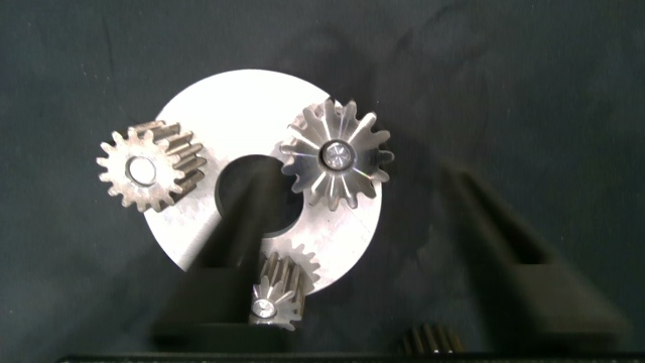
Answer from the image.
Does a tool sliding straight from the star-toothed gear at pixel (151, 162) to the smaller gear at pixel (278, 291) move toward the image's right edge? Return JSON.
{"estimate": "yes"}
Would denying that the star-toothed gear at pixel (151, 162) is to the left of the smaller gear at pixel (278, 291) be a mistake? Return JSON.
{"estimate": "yes"}
